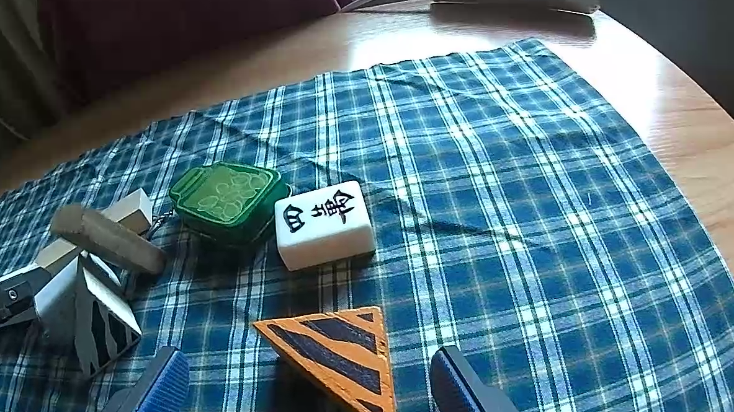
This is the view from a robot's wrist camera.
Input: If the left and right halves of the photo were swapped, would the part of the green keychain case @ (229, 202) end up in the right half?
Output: yes
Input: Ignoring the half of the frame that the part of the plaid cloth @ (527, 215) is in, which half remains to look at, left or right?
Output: left
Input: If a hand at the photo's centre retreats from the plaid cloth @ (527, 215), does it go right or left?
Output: left
